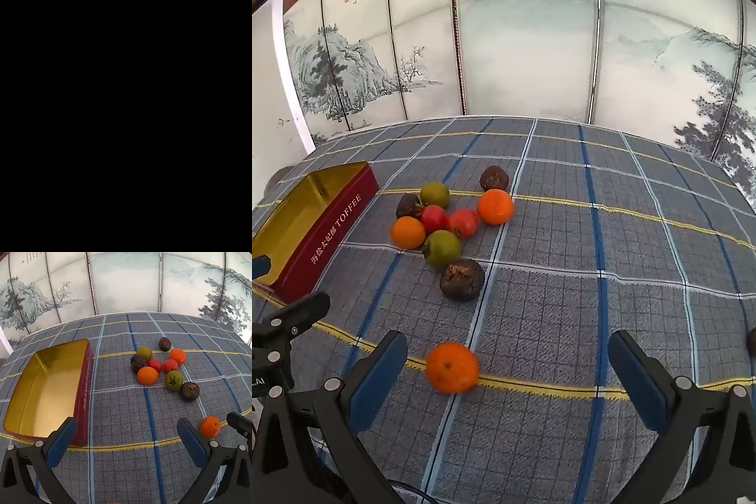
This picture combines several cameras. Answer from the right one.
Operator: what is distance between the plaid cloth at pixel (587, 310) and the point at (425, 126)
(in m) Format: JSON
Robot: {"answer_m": 0.561}
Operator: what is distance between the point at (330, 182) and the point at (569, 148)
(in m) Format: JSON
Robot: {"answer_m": 0.445}
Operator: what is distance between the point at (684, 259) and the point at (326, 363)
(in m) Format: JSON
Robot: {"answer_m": 0.398}
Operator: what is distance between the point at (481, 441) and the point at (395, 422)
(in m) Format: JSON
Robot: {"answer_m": 0.068}
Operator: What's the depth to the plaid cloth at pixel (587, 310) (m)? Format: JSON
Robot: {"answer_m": 0.192}
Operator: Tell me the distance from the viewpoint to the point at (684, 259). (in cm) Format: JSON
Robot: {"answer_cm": 22.2}
